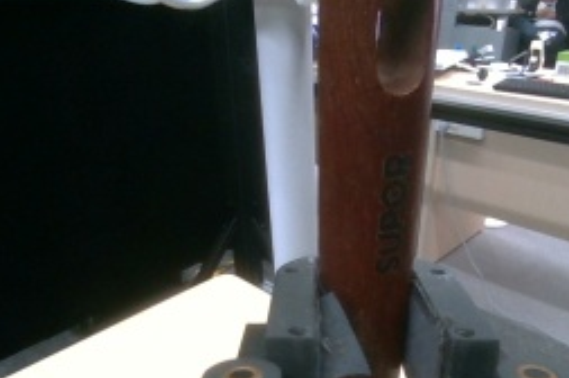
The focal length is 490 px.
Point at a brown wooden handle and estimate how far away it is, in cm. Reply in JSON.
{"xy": [390, 151], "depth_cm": 8.2}
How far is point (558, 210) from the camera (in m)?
1.616
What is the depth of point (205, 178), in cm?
159.0
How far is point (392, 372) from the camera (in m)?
0.105
